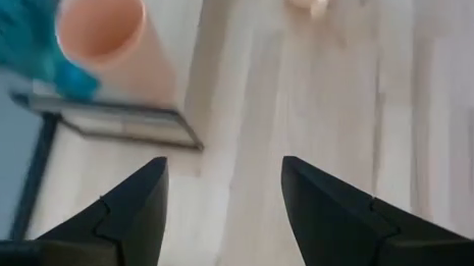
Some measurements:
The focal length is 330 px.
the orange cup located at [108, 41] ahead of fingertips along the gripper's pointing direction (inches) = 8.6
the orange cup located at [108, 41] left/right of gripper = left
